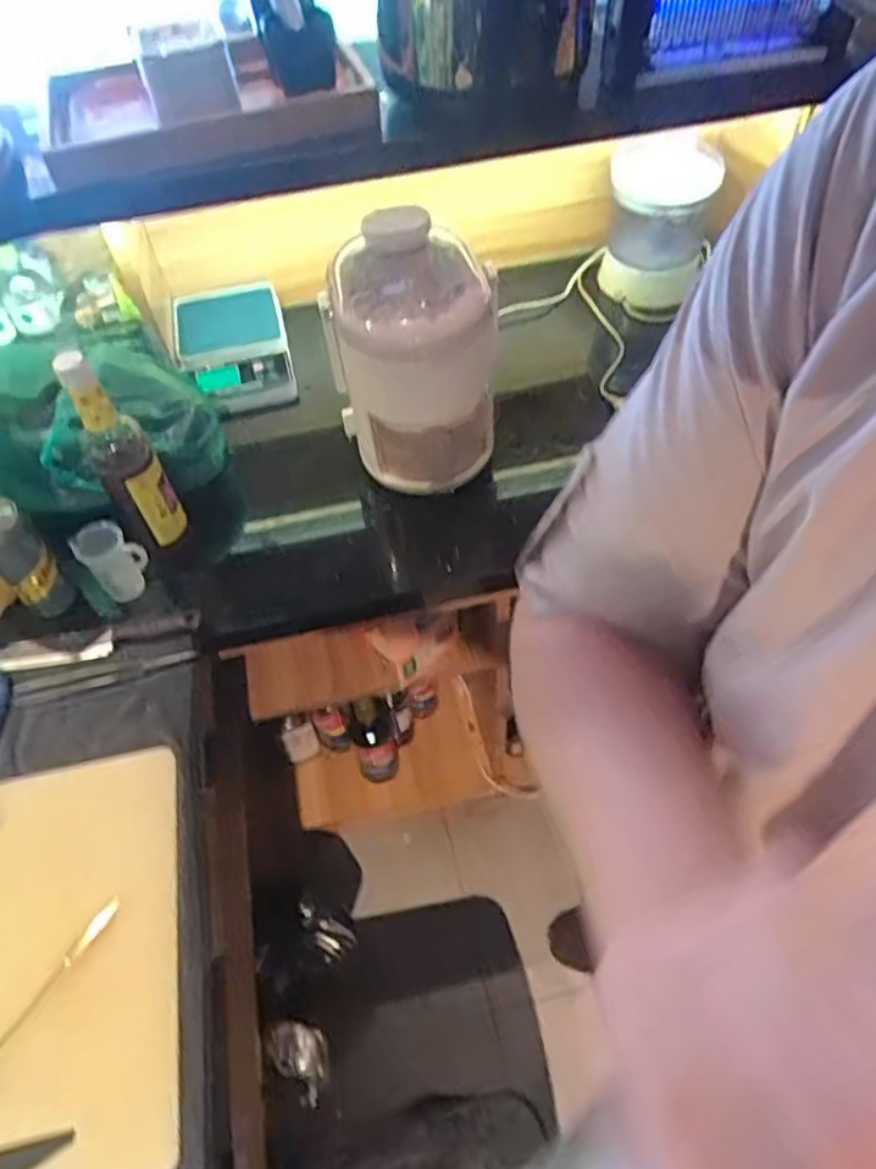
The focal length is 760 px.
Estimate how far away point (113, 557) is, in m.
0.843
